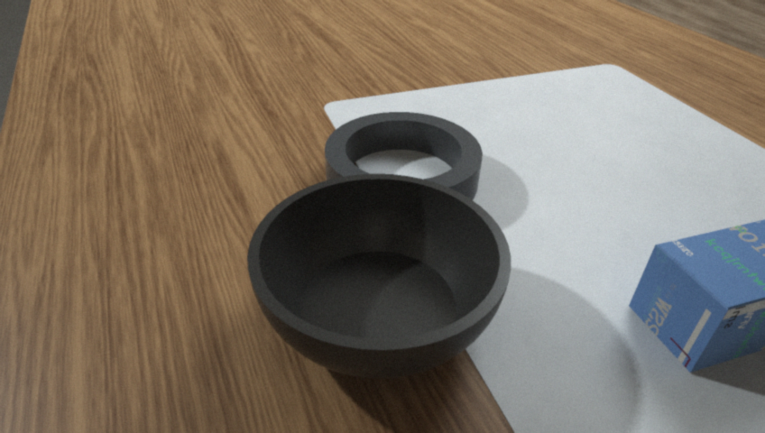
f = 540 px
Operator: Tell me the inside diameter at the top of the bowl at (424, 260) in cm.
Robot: Approximately 10.7 cm
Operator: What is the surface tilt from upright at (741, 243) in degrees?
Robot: Approximately 90°
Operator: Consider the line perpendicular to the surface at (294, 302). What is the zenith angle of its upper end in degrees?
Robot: Approximately 49°
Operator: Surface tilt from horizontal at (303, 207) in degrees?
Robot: Approximately 85°
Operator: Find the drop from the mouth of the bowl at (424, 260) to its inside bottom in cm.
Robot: Approximately 3.8 cm
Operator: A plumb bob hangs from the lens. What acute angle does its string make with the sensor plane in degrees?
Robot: Approximately 38°
